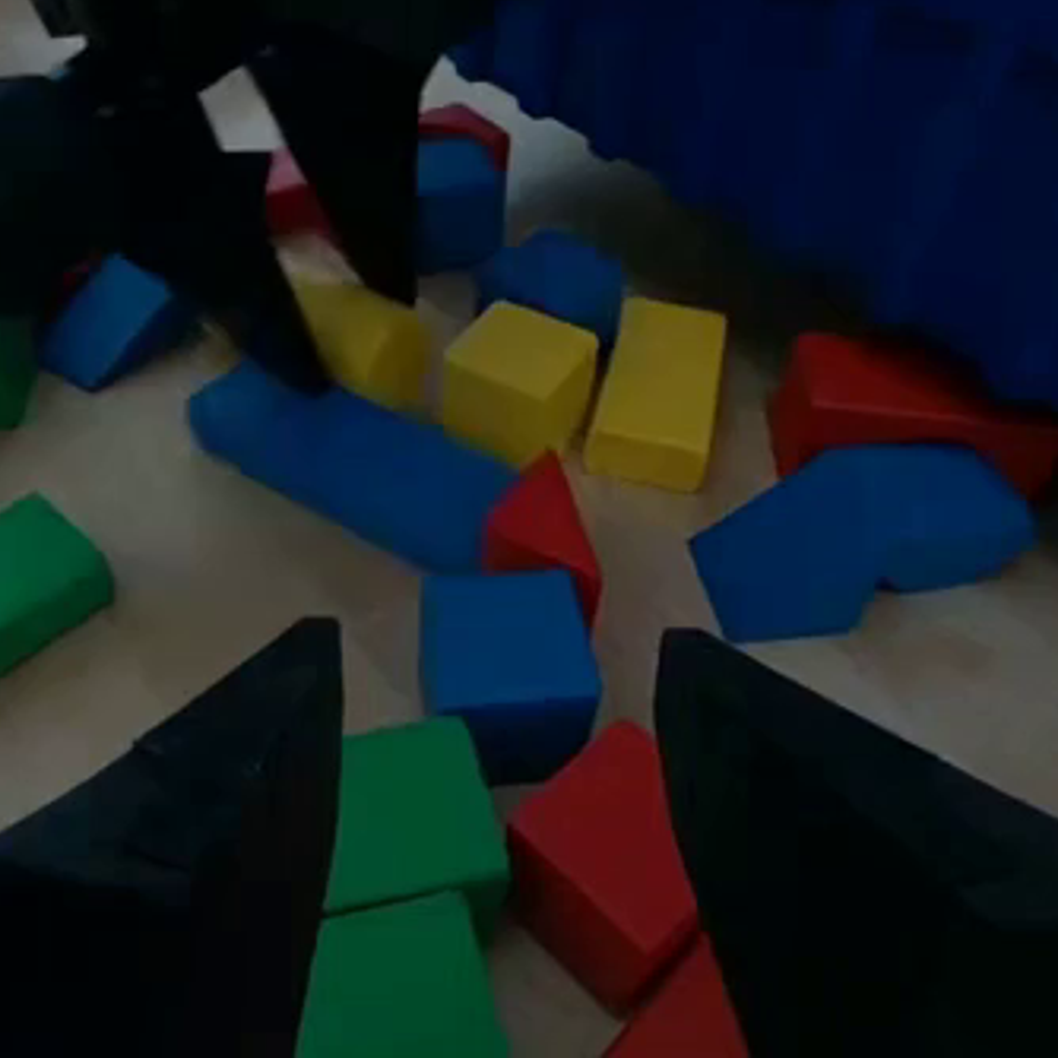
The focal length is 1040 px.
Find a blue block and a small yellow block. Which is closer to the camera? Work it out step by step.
Blue block: at (508, 663), depth ≈ 18.8 cm
Small yellow block: at (657, 407), depth ≈ 26.2 cm
Depths: 18.8 < 26.2
Closer: blue block
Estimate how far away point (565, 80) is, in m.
0.300
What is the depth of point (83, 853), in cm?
6.1
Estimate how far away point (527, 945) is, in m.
0.179
